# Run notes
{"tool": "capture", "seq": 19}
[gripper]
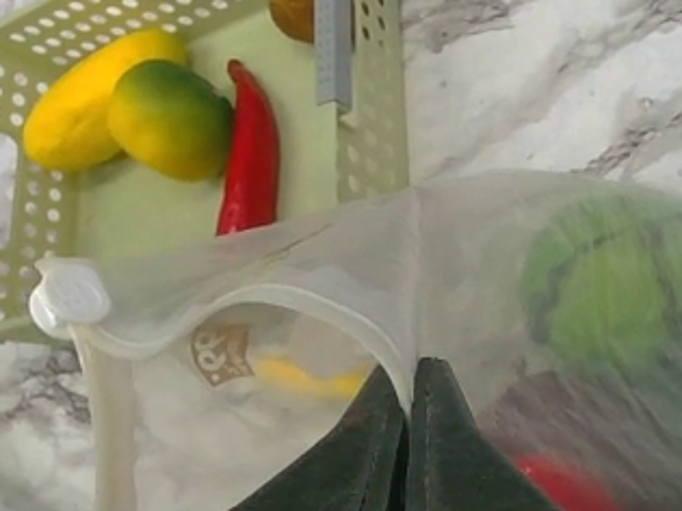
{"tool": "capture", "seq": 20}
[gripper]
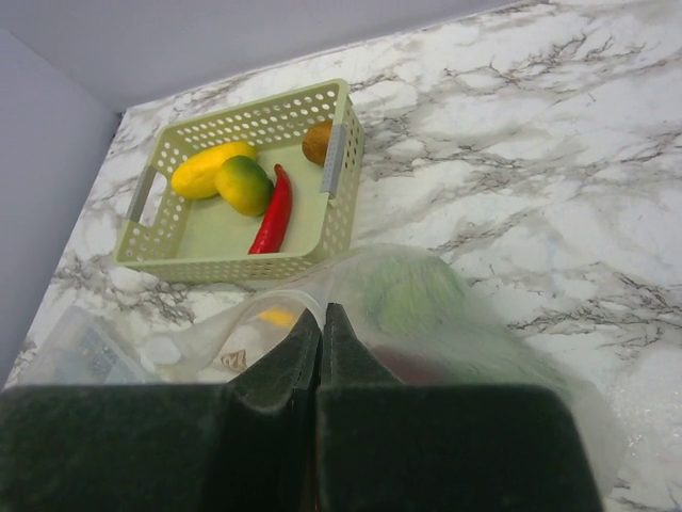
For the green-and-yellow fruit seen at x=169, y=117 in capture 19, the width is 6.9 cm.
